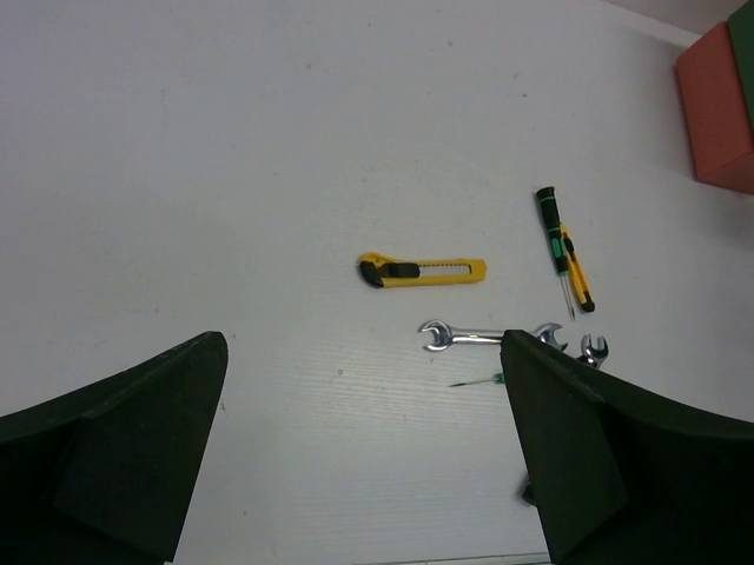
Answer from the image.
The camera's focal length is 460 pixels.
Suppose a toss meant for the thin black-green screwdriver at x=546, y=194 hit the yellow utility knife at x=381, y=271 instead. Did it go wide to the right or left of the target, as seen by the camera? left
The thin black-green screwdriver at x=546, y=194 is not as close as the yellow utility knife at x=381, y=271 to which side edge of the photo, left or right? left
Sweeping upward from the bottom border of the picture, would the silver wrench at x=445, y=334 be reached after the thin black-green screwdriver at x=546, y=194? no
